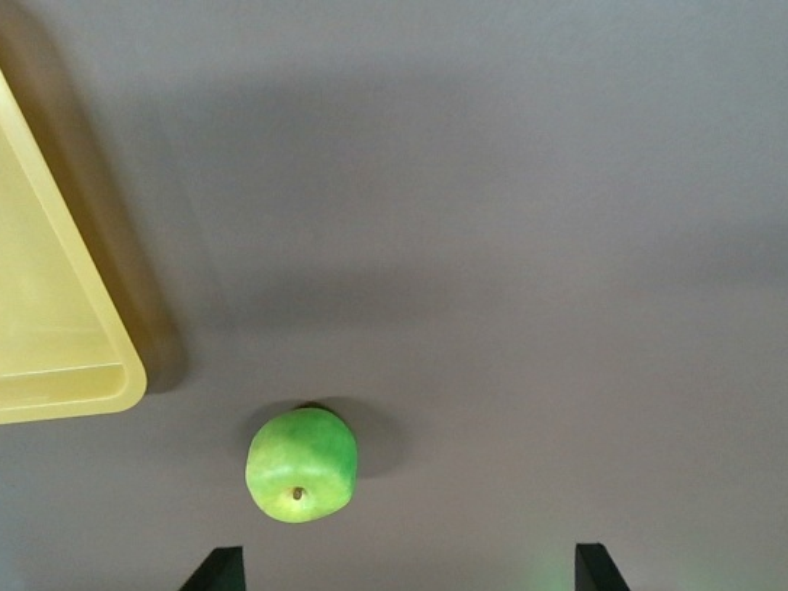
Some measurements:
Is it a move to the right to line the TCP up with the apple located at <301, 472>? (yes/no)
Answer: no
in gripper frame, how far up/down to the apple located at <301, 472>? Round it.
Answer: down by 0.05 m
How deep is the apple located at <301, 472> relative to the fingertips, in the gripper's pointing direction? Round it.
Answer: about 0.21 m
